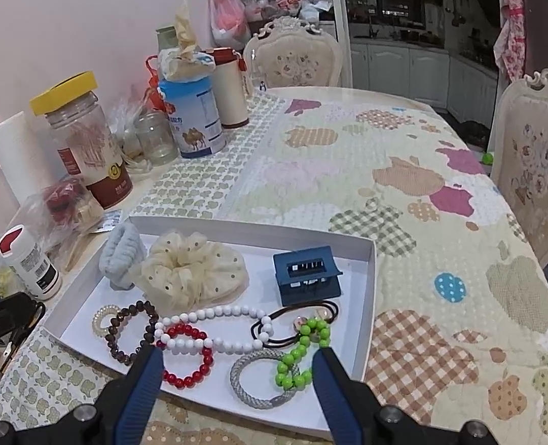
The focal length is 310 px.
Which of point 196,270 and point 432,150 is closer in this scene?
point 196,270

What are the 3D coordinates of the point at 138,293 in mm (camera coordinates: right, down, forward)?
(-160, 81, 336)

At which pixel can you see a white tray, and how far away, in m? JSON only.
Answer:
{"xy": [370, 311], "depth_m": 0.264}

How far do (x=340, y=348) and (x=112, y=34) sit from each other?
87.3 cm

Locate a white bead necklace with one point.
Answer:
[218,329]

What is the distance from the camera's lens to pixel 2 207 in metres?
0.399

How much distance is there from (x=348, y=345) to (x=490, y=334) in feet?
0.529

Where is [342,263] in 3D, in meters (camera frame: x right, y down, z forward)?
(0.079, 0.045, 0.345)

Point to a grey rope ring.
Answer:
(261, 379)

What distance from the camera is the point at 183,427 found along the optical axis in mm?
213

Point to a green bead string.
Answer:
(298, 353)

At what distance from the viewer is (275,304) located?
30.8 centimetres

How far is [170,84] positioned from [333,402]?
0.566 meters

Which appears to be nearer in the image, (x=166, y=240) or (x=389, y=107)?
(x=166, y=240)

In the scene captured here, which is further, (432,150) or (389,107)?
(389,107)

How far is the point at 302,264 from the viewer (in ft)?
1.056

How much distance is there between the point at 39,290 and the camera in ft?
1.100

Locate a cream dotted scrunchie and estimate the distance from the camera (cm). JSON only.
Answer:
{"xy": [193, 268], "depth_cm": 31.9}

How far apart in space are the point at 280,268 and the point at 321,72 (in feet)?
4.536

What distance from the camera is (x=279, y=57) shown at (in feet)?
4.496

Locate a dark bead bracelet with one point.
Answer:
(132, 331)

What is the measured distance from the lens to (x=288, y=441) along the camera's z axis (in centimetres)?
20.1

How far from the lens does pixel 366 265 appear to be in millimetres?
340
